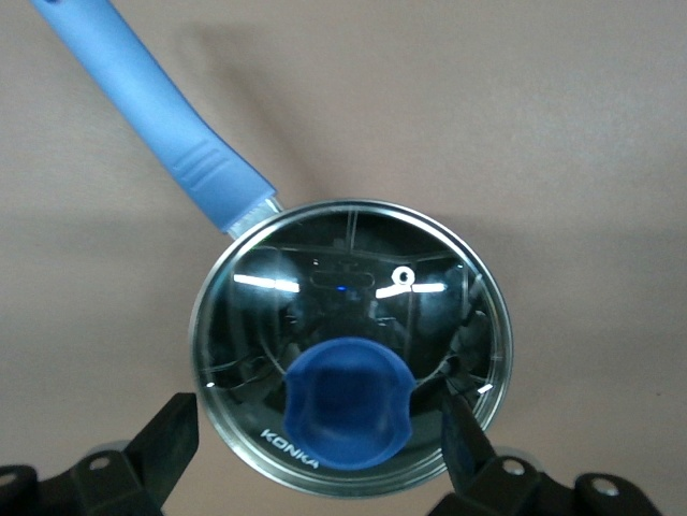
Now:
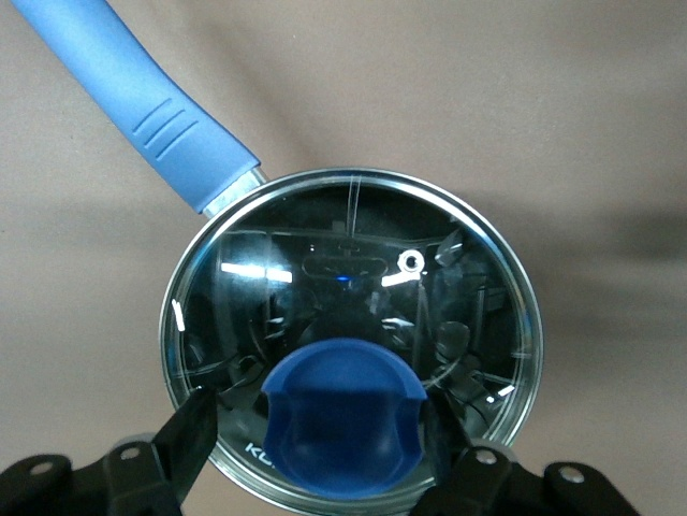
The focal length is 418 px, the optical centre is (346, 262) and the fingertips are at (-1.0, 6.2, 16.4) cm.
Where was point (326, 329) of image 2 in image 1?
[333, 331]
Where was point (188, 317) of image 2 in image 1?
[215, 322]
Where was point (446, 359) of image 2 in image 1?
[431, 357]
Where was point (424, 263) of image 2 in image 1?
[414, 278]
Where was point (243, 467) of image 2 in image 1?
[257, 452]
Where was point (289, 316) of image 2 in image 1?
[301, 320]
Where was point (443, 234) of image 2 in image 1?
[431, 252]
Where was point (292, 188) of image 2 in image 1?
[305, 215]
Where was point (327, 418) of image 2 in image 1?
[335, 402]
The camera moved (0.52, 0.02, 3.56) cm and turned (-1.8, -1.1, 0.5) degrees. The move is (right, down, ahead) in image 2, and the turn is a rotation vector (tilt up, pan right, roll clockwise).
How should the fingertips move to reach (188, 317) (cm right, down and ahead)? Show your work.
Match in image 1: (215, 322)
Lens distortion: small
Corrected for the turn = (215, 322) rotated by (1.8, 1.1, -0.5) degrees = (225, 309)
Parallax in x = 225 - 188 = 37 px
Pixels from centre = 225 - 346 = -121 px
Depth = (focal length × move right - pixels from centre × move ahead) / parallax = (418 × 0.52 - (-121) × 3.56) / 37 = (217.36 - (-430.76)) / 37 = 648.12 / 37 = 17.5 cm
Right of the camera = (x - centre x) × depth / focal length = (188 - 346) × 17.5 / 418 = -6.6 cm
Down from the camera = (y - centre y) × depth / focal length = (317 - 262) × 17.5 / 418 = 2.3 cm
From the fingertips = (right, down, depth) - fingertips = (-6.6, 2.3, 17.5) - (-1.0, 6.2, 16.4) = (-5.6, -3.9, 1.1) cm
Is that point where the fingertips would close? no
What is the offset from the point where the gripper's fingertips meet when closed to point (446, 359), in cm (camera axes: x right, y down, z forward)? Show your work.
Match in image 1: (431, 357)
Lens distortion: small
Corrected for the turn = (431, 357) rotated by (1.8, 1.1, -0.5) degrees = (440, 343)
Parallax in y = 343 - 359 = -16 px
Pixels from centre = 343 - 262 = 81 px
Depth = (focal length × move down - pixels from centre × move ahead) / parallax = (418 × 0.02 - 81 × 3.56) / (-16) = (8.36 - 288.36) / (-16) = -280 / (-16) = 17.5 cm
Right of the camera = (x - centre x) × depth / focal length = (446 - 346) × 17.5 / 418 = 4.2 cm
Down from the camera = (y - centre y) × depth / focal length = (359 - 262) × 17.5 / 418 = 4.1 cm
From the fingertips = (right, down, depth) - fingertips = (4.2, 4.1, 17.5) - (-1.0, 6.2, 16.4) = (5.2, -2.1, 1.1) cm
Is that point where the fingertips would close? no
